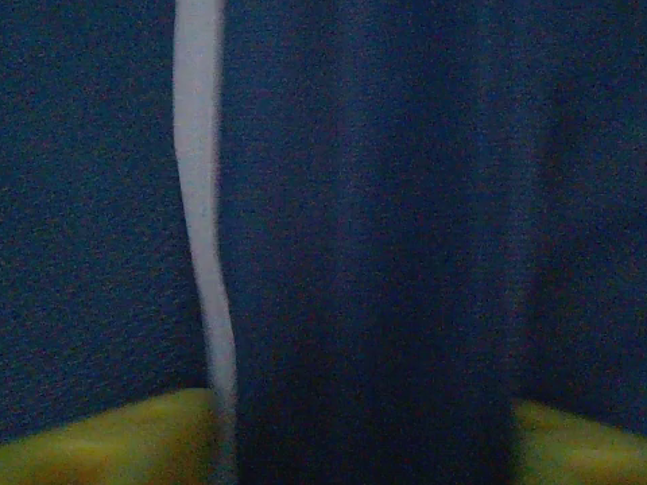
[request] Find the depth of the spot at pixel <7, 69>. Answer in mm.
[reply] 89
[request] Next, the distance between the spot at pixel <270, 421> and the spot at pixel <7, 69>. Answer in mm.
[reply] 74
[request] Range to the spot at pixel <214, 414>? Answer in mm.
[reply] 91
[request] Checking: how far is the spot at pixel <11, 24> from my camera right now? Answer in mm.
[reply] 89
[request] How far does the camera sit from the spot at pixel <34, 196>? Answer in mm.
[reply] 89
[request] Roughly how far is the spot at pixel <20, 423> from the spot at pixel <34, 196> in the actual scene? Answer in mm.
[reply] 38
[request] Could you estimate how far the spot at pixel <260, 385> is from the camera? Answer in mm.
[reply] 85
